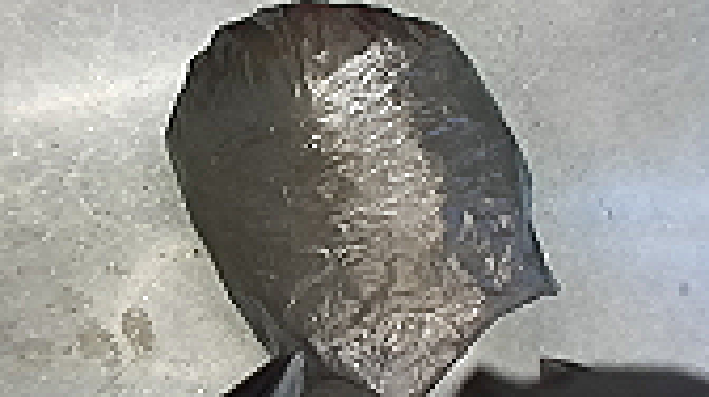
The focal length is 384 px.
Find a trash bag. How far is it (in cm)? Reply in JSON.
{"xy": [339, 192], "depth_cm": 26.8}
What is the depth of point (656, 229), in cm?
69.7
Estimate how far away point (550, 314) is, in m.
0.598
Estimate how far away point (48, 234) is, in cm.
38.2
